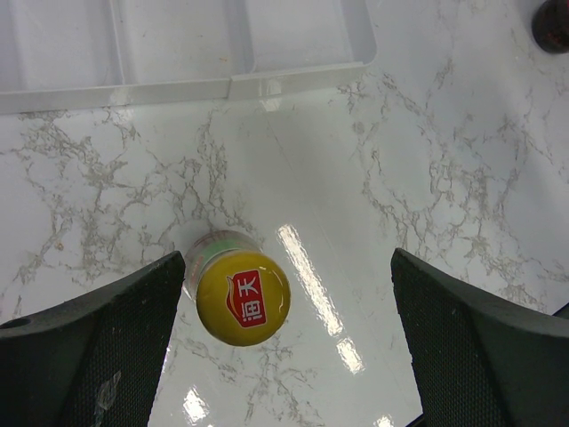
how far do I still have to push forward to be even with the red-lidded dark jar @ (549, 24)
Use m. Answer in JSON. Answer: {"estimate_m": 0.328}
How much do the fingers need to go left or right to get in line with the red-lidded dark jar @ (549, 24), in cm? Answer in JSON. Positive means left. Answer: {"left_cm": -29.3}
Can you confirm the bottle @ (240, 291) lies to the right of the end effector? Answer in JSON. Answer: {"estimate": false}
